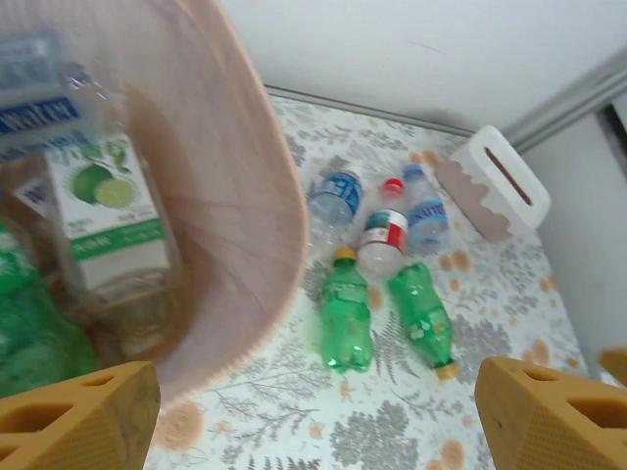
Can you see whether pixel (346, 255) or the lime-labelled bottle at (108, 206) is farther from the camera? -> pixel (346, 255)
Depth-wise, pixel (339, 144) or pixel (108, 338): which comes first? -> pixel (108, 338)
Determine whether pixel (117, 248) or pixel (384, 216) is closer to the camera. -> pixel (117, 248)
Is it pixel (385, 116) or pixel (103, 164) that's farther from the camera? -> pixel (385, 116)
